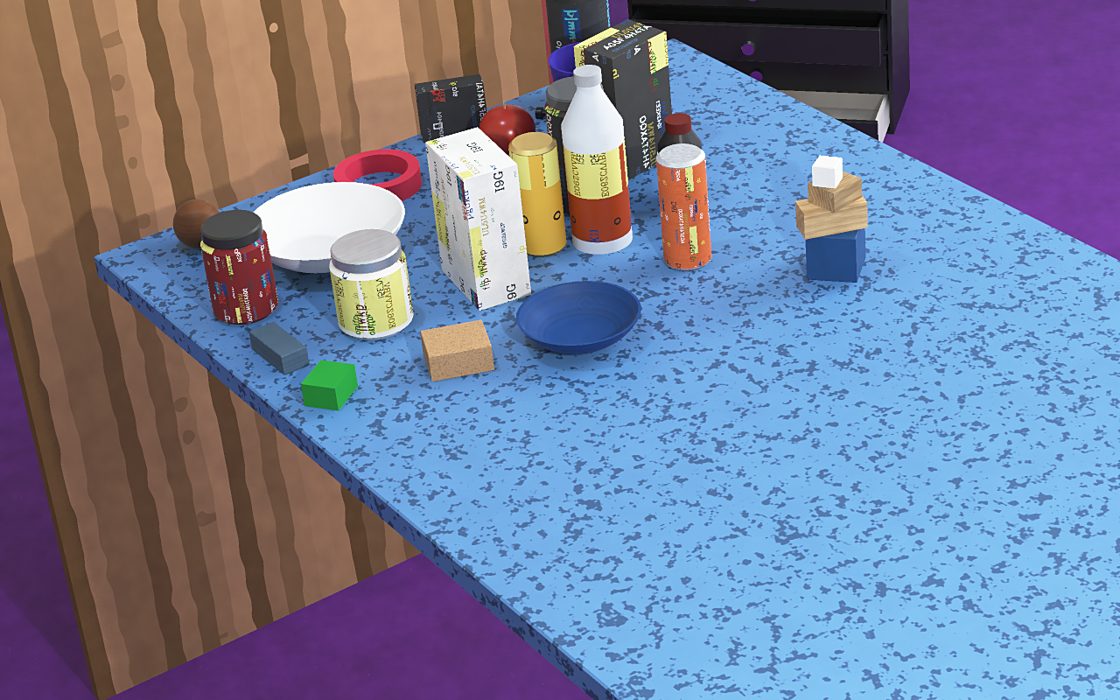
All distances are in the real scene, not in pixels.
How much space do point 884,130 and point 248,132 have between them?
1830 mm

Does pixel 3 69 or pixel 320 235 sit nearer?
pixel 320 235

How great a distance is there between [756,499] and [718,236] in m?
0.516

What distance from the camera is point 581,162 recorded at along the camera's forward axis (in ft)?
9.033

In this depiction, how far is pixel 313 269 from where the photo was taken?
2788 mm

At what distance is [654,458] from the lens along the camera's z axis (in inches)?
96.57

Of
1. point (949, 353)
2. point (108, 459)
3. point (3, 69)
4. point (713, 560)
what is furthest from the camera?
point (108, 459)

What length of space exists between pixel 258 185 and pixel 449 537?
3.799 feet

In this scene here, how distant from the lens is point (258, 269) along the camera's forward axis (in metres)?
2.716

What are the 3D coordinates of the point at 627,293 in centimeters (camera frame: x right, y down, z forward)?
(7.2, -6.0, 267.1)

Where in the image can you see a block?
(329, 385)

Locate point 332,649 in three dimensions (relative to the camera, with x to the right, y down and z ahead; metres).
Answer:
(-0.331, 0.437, 3.663)

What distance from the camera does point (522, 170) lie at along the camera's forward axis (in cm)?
275.8

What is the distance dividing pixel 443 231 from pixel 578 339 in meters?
0.221

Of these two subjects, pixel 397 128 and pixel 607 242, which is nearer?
pixel 607 242

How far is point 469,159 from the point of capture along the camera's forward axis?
268.0cm

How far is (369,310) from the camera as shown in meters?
2.668

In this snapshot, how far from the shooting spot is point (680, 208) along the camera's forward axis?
271.6 cm
